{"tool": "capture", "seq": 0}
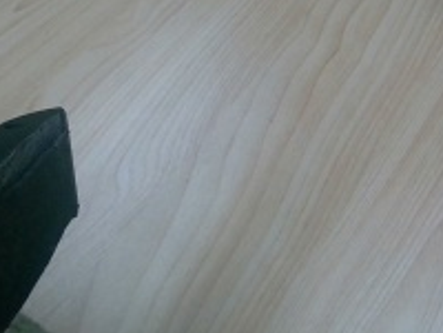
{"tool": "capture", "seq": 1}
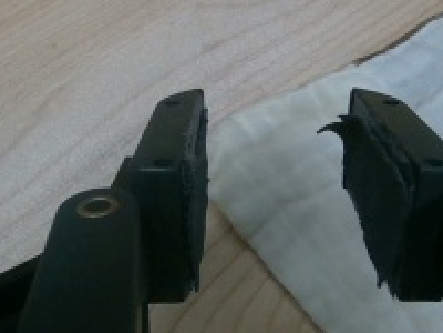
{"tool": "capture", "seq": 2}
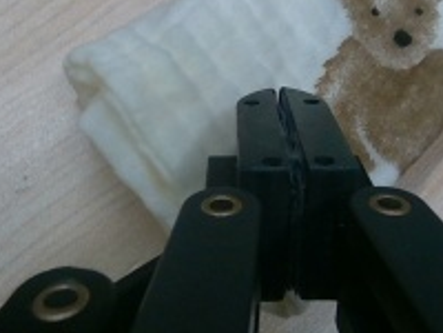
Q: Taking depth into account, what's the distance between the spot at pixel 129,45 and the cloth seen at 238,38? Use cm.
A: 2.6 cm
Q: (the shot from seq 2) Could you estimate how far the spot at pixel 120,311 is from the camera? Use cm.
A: 6.4 cm
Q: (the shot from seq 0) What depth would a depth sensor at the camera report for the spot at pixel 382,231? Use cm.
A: 25.0 cm
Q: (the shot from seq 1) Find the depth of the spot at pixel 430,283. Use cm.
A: 8.0 cm
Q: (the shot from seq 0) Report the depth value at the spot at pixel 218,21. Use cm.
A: 31.7 cm
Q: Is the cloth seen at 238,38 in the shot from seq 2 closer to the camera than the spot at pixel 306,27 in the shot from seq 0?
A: yes
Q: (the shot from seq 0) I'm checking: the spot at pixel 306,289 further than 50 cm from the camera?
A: no
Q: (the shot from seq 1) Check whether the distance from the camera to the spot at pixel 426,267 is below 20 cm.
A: yes
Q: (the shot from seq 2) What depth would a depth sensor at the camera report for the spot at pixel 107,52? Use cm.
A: 11.3 cm
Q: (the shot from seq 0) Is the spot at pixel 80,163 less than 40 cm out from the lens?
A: yes
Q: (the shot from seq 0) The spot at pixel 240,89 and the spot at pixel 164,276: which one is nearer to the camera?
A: the spot at pixel 164,276
